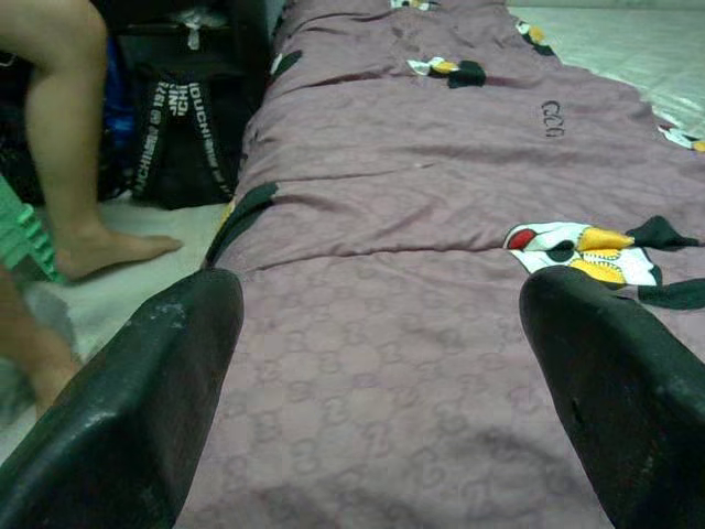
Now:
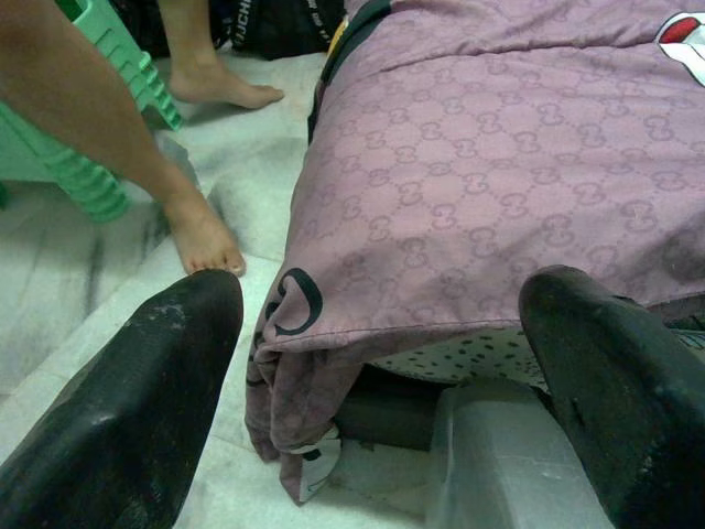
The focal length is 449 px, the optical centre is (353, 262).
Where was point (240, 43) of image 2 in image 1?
[139, 194]
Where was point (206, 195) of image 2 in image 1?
[84, 356]
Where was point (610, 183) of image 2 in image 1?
[476, 410]
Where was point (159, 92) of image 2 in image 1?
[40, 244]
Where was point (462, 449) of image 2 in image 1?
out of view
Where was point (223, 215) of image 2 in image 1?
hidden
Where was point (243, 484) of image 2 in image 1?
out of view
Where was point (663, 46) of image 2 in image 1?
[510, 251]
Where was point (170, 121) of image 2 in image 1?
[50, 273]
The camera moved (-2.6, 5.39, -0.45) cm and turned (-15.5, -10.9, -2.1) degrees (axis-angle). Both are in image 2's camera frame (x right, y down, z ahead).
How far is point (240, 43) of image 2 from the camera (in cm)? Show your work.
Match in image 1: (139, 194)
Lens distortion: small
Without the rotation = (139, 194) rotated by (15.5, 10.9, 2.1) degrees = (229, 64)
Shift in y = 64 − 43 = 21 px
Pixels from centre = 64 − 262 = -198 px
Depth = (focal length × move down − pixels from centre × move ahead) ÷ shift = (449 × 5.39 − (-198) × (-0.45)) ÷ 21 = (2420.11 − 89.1) ÷ 21 = 2331.01 ÷ 21 = 111.0 cm
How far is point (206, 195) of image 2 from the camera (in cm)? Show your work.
Match in image 1: (84, 356)
Lens distortion: small
Without the rotation = (84, 356) rotated by (15.5, 10.9, 2.1) degrees = (192, 223)
Shift in y = 223 − 195 = 28 px
Pixels from centre = 223 − 262 = -39 px
Depth = (focal length × move down − pixels from centre × move ahead) ÷ shift = (449 × 5.39 − (-39) × (-0.45)) ÷ 28 = (2420.11 − 17.55) ÷ 28 = 2402.56 ÷ 28 = 85.8 cm
